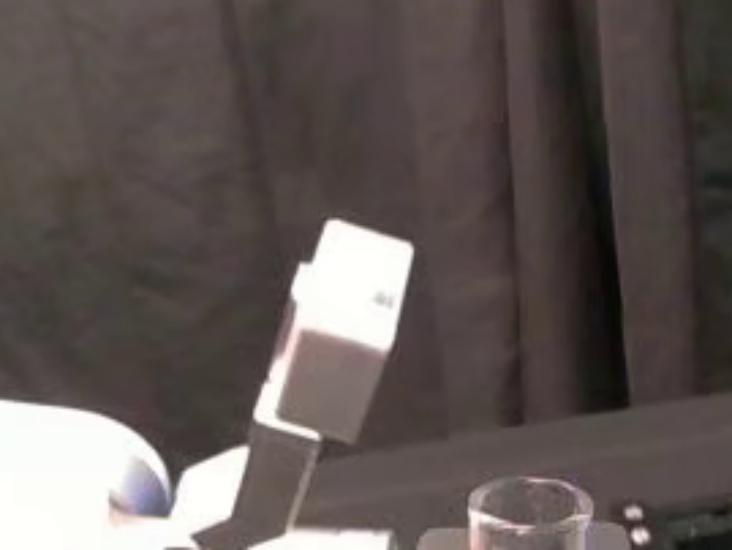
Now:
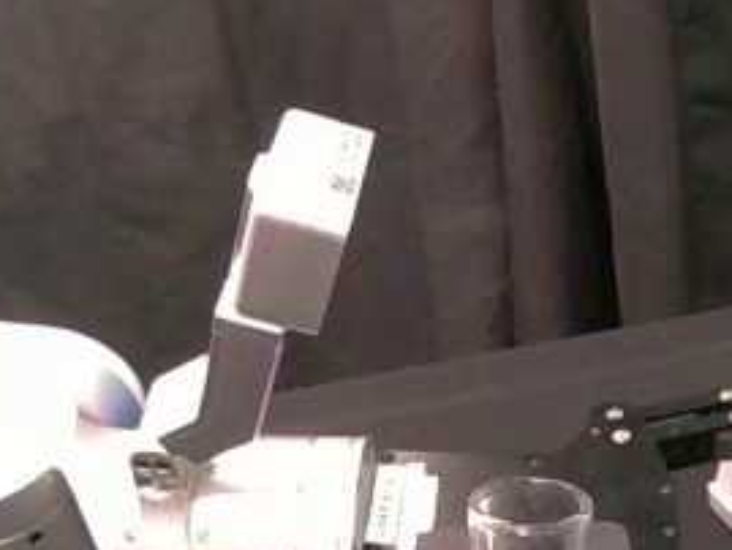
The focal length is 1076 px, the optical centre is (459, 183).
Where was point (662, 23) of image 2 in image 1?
[677, 104]
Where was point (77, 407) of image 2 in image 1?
[107, 495]
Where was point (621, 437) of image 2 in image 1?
[640, 536]
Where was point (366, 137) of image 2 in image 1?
[404, 249]
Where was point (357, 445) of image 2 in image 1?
[382, 539]
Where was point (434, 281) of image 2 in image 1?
[444, 349]
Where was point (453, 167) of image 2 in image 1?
[466, 237]
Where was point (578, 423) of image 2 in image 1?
hidden
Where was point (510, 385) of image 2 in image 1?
[522, 464]
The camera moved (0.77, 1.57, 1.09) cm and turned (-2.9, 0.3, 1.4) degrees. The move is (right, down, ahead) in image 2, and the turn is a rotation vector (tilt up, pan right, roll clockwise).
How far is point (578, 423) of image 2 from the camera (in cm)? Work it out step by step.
Match in image 1: hidden, so can't triangulate
Depth: about 63.1 cm
